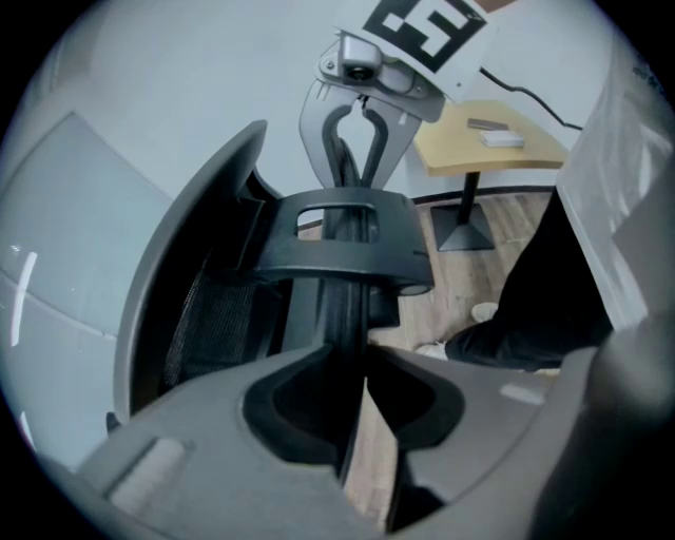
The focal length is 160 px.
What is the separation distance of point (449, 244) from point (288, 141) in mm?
1121

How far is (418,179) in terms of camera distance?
0.91 meters

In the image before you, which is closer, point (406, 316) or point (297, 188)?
point (406, 316)

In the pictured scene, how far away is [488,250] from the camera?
0.75m

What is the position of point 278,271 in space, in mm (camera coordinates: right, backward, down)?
(-43, -105, 1)

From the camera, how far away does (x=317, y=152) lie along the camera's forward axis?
0.13 meters

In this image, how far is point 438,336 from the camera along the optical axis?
2.376 ft

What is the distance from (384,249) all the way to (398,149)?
0.11 metres

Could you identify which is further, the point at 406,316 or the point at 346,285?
the point at 406,316

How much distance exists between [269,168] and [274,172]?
0.04 m

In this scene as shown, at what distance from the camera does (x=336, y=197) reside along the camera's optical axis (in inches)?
4.57

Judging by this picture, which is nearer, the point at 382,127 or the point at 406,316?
the point at 382,127

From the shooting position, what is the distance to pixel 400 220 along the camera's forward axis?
4.43 inches

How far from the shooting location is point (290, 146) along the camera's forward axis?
0.75 meters

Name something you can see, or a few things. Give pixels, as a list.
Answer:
- black bracket (343, 237)

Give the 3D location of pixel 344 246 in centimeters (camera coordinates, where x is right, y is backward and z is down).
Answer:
(0.2, -10.3, -1.5)

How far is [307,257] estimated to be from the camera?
0.10 meters

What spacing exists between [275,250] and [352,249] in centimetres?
5.5
